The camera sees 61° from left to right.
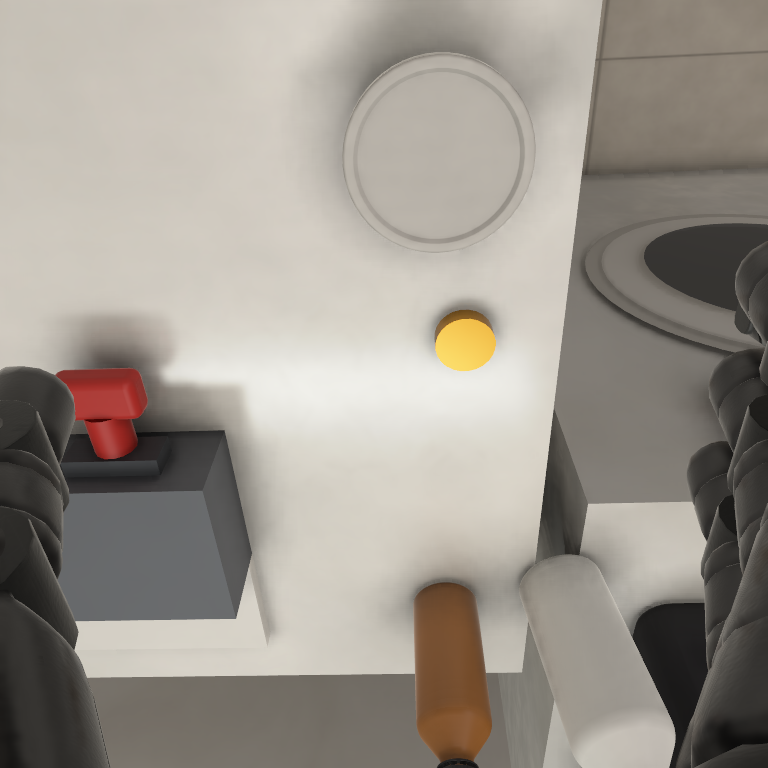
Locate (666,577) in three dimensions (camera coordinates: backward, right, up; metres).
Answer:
(-0.520, 0.226, -0.155)

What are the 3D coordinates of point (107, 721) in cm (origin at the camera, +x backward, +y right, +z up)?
(-139.4, -59.5, -72.6)

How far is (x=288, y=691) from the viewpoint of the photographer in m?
1.434

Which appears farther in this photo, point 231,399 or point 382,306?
point 231,399

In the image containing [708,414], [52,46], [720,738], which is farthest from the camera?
[708,414]

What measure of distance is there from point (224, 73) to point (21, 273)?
0.560 ft

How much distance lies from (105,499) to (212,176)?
20.3cm

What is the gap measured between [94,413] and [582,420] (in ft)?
1.272

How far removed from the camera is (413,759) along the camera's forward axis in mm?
1300

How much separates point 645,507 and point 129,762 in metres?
1.294

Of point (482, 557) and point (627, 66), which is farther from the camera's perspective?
point (627, 66)

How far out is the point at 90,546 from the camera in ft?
1.368

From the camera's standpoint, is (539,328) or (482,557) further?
(482,557)

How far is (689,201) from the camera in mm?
1034

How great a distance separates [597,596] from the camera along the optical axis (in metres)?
0.468

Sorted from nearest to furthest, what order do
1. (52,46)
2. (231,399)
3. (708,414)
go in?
(52,46) < (231,399) < (708,414)

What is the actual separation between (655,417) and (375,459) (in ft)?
0.874

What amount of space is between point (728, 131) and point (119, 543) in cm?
119.1

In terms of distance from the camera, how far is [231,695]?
1.432 meters

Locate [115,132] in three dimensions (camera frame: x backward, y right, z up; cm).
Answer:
(-33.5, -13.9, 13.0)

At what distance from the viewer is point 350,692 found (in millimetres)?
1425

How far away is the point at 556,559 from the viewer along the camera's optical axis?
496mm

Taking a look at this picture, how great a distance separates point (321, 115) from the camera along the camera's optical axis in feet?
1.079
